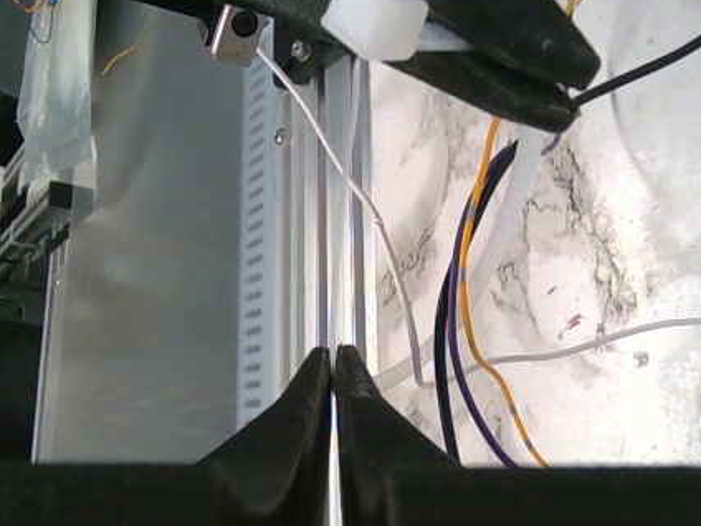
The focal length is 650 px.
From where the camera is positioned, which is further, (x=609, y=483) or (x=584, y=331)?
(x=584, y=331)

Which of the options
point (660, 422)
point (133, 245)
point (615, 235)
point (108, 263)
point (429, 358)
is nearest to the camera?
point (660, 422)

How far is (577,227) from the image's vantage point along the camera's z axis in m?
0.228

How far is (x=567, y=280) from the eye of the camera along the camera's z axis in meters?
0.227

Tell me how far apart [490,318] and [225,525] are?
224 mm

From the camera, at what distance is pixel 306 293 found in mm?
351

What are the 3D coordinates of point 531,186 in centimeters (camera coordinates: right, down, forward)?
(6.8, -2.9, 24.6)

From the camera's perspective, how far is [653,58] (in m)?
0.216

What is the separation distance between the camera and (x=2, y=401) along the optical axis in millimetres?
857

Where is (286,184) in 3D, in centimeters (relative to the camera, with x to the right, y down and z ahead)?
(-3.7, -4.5, 37.9)

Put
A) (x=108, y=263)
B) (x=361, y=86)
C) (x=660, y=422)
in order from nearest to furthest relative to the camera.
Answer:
(x=660, y=422), (x=361, y=86), (x=108, y=263)

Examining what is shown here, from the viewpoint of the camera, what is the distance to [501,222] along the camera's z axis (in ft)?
0.827

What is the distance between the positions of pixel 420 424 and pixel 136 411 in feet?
1.022

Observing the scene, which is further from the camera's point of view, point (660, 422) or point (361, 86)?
point (361, 86)

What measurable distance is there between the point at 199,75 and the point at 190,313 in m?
0.187

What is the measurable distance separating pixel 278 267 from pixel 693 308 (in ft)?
0.751

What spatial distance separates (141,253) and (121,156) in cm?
12.4

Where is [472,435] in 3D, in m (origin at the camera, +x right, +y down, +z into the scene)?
(0.047, 0.066, 0.247)

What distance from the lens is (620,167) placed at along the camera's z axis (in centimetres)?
21.9

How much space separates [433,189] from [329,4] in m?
0.210

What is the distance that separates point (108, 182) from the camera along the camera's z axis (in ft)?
2.073

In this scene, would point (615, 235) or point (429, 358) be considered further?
point (429, 358)

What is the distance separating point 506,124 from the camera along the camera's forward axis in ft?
0.851
